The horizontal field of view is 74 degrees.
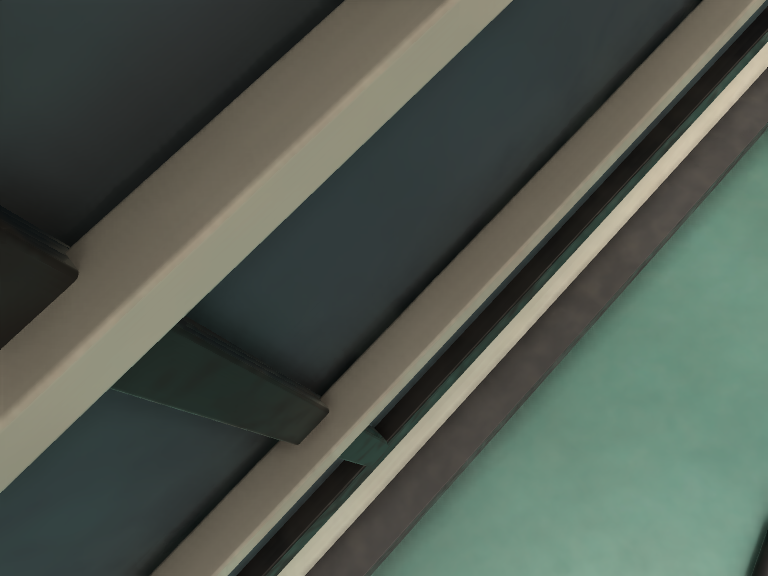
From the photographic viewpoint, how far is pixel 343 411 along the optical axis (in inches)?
10.06

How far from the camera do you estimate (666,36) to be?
0.32m

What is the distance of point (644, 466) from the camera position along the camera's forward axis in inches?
38.31

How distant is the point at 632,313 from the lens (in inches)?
42.89

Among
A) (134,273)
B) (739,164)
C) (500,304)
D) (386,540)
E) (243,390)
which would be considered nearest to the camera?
(134,273)

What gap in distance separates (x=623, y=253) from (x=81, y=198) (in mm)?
1106

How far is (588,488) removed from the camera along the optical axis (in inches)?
38.58

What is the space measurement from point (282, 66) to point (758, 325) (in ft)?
3.93

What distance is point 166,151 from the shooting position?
0.12 meters

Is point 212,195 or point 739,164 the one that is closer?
point 212,195

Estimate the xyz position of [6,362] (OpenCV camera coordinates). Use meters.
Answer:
(-0.077, 0.015, 0.104)

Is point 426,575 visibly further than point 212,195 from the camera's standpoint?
Yes

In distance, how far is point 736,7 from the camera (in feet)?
0.97

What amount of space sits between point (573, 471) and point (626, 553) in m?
0.16

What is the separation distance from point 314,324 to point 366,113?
122 mm

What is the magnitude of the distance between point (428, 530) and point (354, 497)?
24.2 centimetres

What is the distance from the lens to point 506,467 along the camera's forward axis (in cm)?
102.7

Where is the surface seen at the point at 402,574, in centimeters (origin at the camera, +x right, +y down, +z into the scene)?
(3.6, 55.8, 99.5)

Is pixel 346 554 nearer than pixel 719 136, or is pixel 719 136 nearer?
pixel 346 554

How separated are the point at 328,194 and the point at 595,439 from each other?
999mm

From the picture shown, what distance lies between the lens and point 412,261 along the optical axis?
10.01 inches

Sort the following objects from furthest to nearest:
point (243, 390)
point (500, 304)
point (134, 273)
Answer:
point (500, 304)
point (243, 390)
point (134, 273)

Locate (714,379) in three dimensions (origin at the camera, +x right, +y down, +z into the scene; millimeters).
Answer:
(650, 180, 1004)
